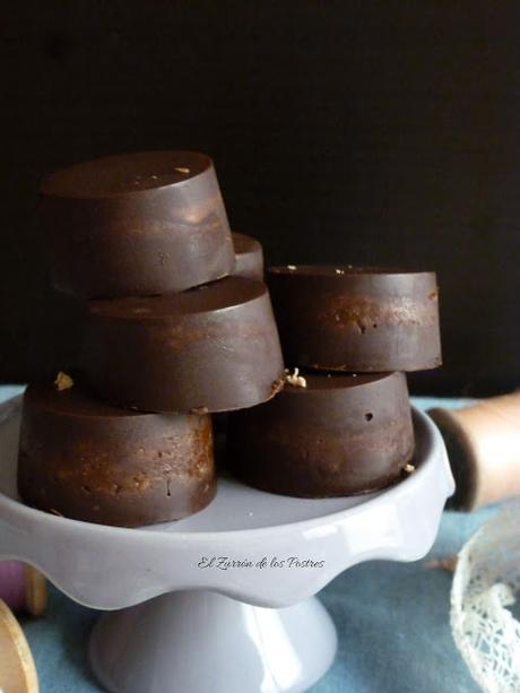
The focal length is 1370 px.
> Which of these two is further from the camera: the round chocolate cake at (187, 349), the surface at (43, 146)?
surface at (43, 146)
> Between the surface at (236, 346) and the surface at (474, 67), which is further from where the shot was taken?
surface at (474, 67)
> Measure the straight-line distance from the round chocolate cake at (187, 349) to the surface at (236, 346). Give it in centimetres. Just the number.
1.3
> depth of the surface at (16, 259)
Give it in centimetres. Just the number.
47.9
